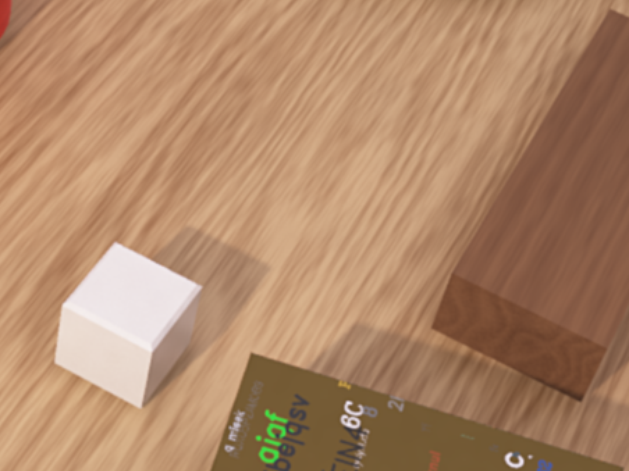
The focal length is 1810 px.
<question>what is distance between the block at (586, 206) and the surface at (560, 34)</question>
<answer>11.0 centimetres.</answer>
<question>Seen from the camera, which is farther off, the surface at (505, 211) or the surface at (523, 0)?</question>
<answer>The surface at (523, 0).</answer>
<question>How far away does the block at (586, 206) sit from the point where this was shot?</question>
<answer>53.7 centimetres.</answer>
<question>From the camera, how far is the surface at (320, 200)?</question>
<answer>55.3 centimetres.</answer>
